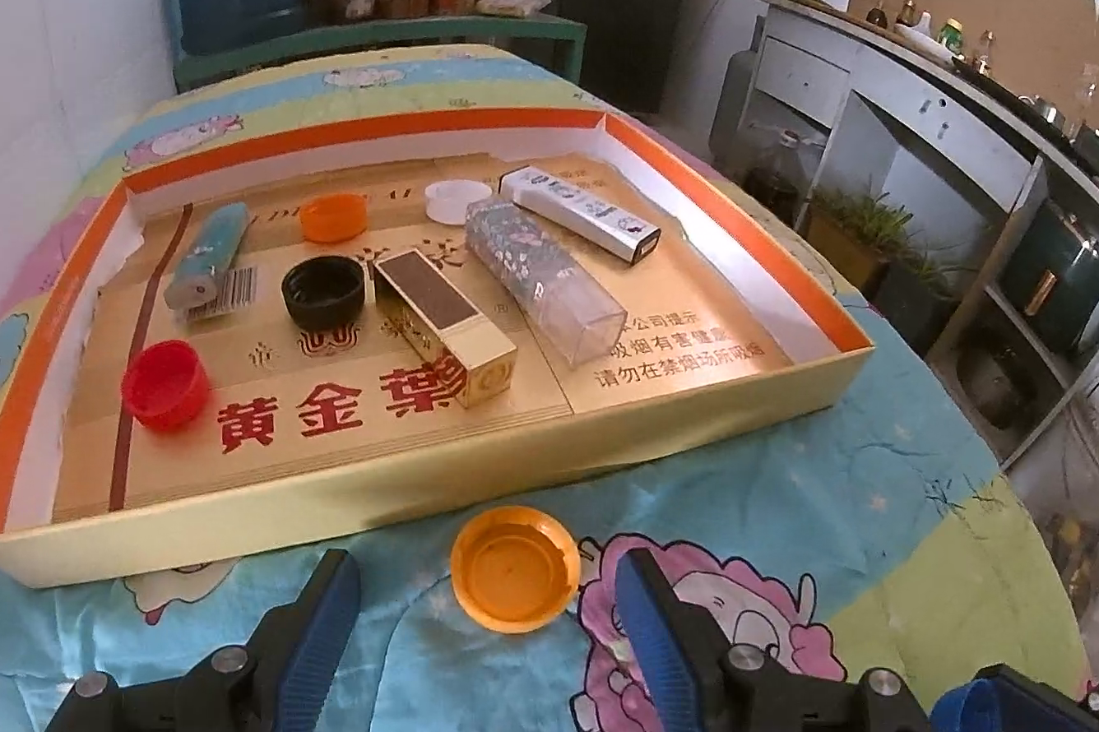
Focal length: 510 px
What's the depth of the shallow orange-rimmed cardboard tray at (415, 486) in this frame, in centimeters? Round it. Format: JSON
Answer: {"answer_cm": 12}
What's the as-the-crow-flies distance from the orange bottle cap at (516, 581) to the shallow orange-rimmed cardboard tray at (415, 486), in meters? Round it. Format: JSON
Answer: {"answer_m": 0.03}
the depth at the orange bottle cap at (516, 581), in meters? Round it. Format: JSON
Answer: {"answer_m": 0.12}
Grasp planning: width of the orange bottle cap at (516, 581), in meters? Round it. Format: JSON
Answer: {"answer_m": 0.03}
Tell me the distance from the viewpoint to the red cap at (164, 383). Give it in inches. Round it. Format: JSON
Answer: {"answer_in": 6}
